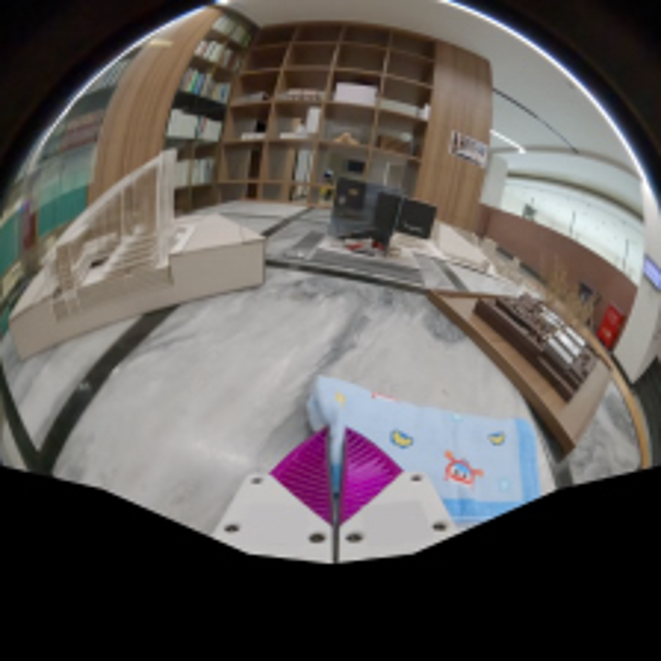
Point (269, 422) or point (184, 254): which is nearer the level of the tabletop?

point (269, 422)

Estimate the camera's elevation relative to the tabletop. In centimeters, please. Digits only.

20

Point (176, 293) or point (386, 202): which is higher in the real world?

point (386, 202)

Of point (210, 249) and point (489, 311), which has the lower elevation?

point (489, 311)

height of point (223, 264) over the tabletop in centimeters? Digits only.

5

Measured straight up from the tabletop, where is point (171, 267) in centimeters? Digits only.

7

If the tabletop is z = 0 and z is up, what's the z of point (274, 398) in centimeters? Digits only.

0

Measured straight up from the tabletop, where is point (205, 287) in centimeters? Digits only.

2

